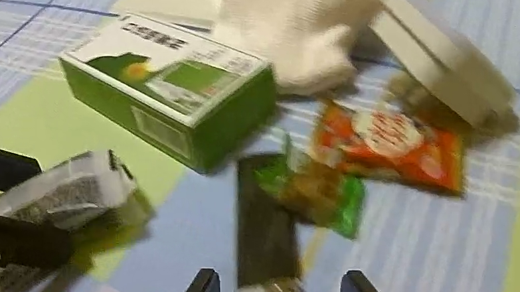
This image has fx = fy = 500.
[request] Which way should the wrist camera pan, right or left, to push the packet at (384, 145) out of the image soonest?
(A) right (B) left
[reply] B
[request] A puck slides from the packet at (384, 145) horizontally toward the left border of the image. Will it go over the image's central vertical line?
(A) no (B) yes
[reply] B
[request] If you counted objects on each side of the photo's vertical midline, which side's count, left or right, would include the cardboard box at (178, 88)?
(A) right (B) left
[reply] B
